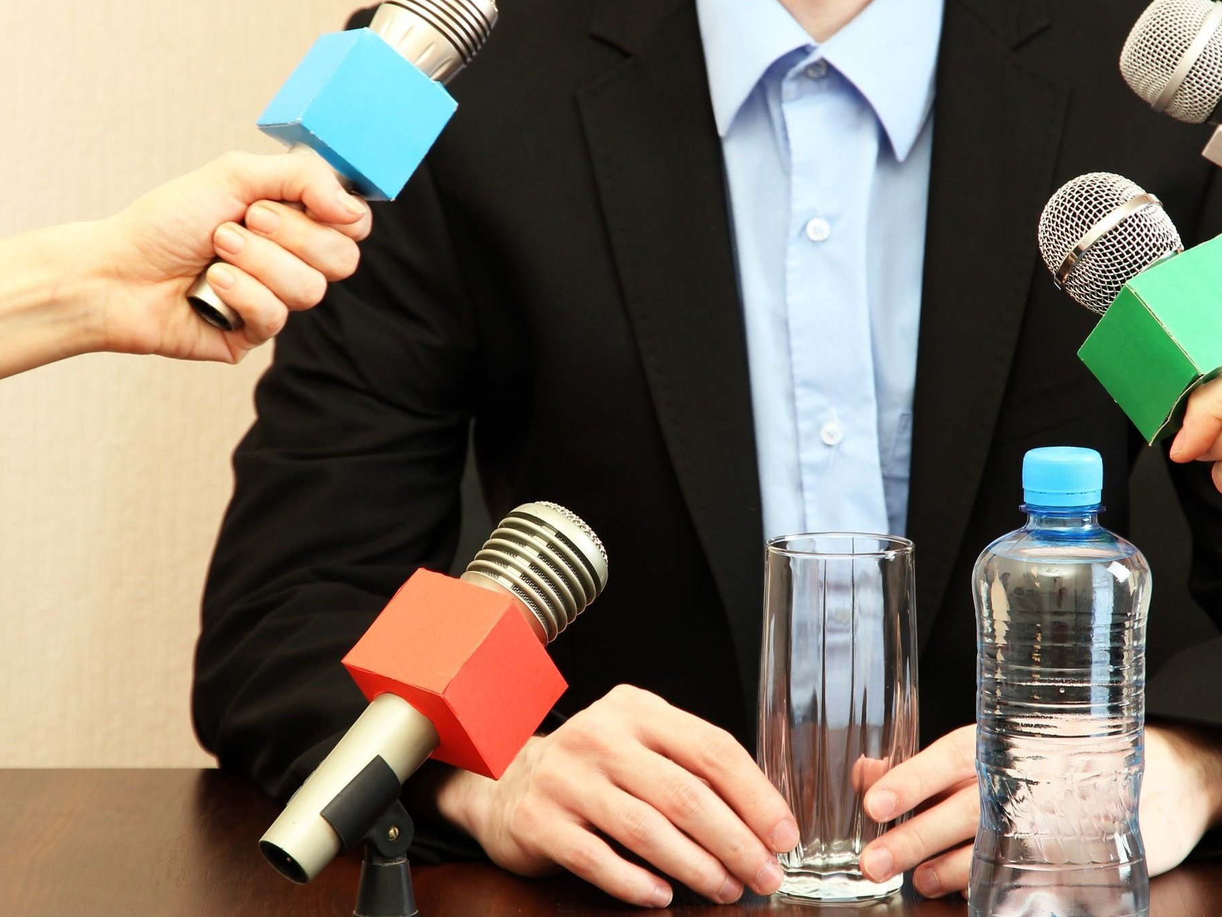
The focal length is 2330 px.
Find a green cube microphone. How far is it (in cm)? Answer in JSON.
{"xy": [1163, 304], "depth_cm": 94.5}
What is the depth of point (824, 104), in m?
1.41
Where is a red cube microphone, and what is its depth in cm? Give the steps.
Position in the image: (446, 681)
Opposite edges: (284, 873), (582, 523)
Span in pixels = √((582 - 284)² + (873 - 523)²) = 460 px
Actual span ≈ 17.7 cm
Depth = focal length × actual span / span in pixels = 2330 × 17.7 / 460 = 89.7 cm
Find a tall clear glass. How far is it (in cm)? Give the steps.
Position in the image: (837, 696)
Opposite edges: (830, 901), (841, 534)
Span in pixels = √((841 - 830)² + (901 - 534)²) = 367 px
Actual span ≈ 15.6 cm
Depth = focal length × actual span / span in pixels = 2330 × 15.6 / 367 = 99.0 cm
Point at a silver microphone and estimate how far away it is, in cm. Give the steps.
Position in the image: (406, 732)
Opposite edges: (278, 868), (582, 521)
Span in pixels = √((582 - 278)² + (868 - 521)²) = 461 px
Actual span ≈ 17.7 cm
Depth = focal length × actual span / span in pixels = 2330 × 17.7 / 461 = 89.5 cm
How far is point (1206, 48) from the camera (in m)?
1.00
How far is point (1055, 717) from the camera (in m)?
1.06
